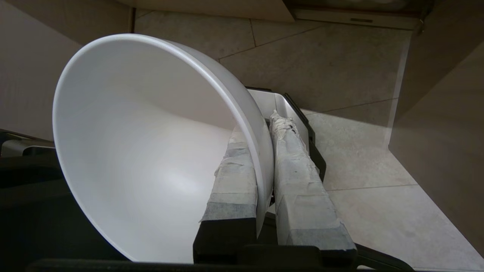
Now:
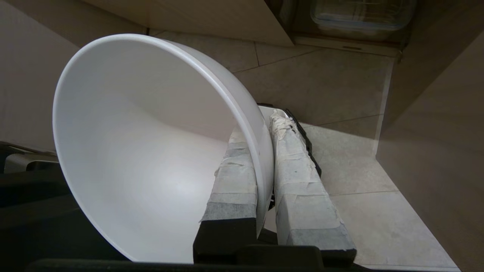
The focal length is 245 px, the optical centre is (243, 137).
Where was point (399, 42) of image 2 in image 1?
[419, 11]
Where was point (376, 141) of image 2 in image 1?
[388, 129]
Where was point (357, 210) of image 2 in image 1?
[366, 206]
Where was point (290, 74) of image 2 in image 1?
[291, 55]
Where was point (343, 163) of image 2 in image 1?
[350, 154]
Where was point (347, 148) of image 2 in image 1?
[355, 137]
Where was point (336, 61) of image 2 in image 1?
[343, 38]
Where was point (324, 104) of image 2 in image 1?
[329, 87]
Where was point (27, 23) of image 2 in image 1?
out of view
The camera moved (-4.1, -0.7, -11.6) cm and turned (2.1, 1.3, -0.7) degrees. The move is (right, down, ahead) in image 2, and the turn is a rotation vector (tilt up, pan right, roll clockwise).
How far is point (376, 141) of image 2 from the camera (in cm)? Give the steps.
Match in image 1: (388, 129)
Lens distortion: small
Without the rotation = (388, 129) rotated by (-2.1, -1.3, 0.7) degrees = (381, 140)
Shift in x = 381 - 376 = 5 px, too small to triangulate
Depth ≈ 106.5 cm
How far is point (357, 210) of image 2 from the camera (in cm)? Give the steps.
Match in image 1: (366, 206)
Lens distortion: small
Without the rotation = (366, 206) rotated by (-2.1, -1.3, 0.7) degrees = (360, 216)
Shift in y = 216 - 210 = 6 px, too small to triangulate
Depth ≈ 113.0 cm
